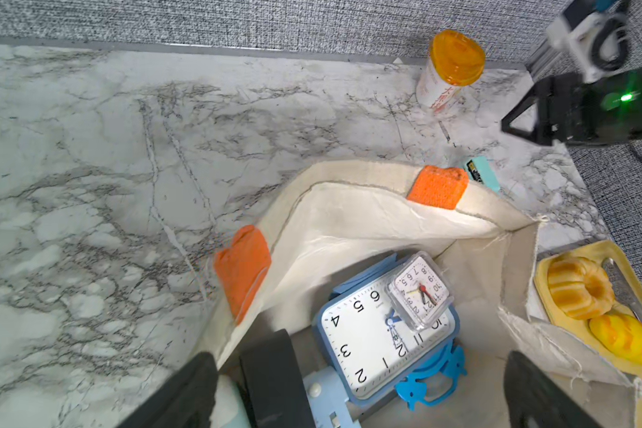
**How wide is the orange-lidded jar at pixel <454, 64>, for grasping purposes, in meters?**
Approximately 0.08 m.

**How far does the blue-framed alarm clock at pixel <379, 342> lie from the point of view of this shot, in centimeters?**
Approximately 33 cm.

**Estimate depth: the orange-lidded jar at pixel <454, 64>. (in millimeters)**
Approximately 489 mm.

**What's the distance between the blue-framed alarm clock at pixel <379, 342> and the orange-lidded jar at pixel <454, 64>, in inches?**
Approximately 15 in.

